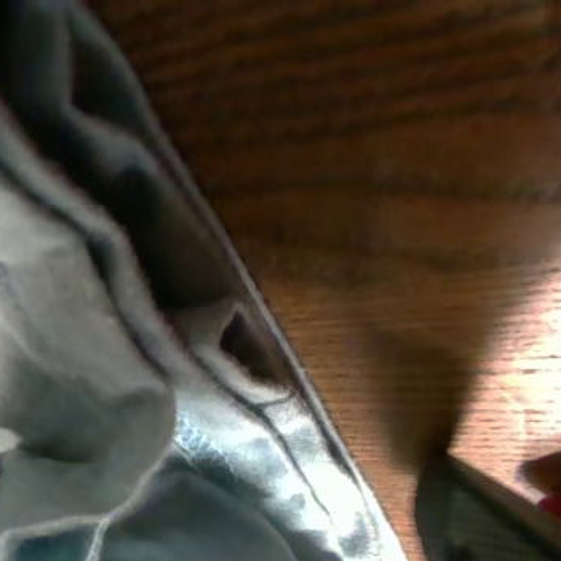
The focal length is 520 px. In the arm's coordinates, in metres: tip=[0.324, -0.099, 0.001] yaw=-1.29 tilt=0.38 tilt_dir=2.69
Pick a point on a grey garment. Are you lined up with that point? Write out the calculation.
Grey garment: at (200, 456)
Where the gripper would land: (206, 476)
Error right in the image ~ -0.001 m
Error up in the image ~ 0.008 m
Image right, in the arm's axes = (cos(yaw), sin(yaw)) = (cos(-1.29), sin(-1.29)) = (0.277, -0.961)
Image up, in the arm's axes = (-sin(yaw), cos(yaw)) = (0.961, 0.277)
Move = error right * image right + error up * image up = -0.001 * (0.277, -0.961) + 0.008 * (0.961, 0.277) = (0.007, 0.003) m
Target = tip + move = (0.324, -0.099) + (0.007, 0.003) = (0.331, -0.096) m
Length of the move = sqrt(0.007**2 + 0.003**2) = 0.008 m
Lined up (within 0.02 m)? 0.008 < 0.02, so yes
